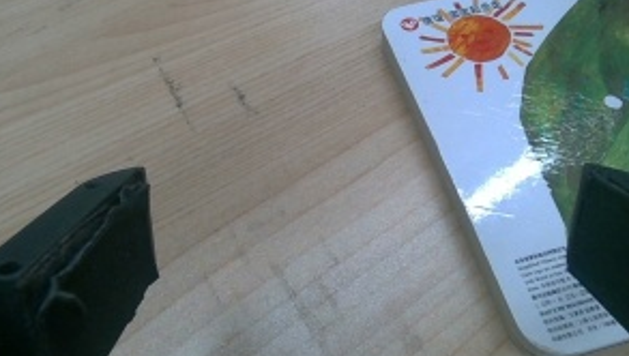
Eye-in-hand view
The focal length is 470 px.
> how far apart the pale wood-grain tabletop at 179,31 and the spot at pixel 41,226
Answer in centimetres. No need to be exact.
14
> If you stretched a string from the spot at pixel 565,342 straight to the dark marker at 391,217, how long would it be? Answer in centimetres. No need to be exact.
not in this picture
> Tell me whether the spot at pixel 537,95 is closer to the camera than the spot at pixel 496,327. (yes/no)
no
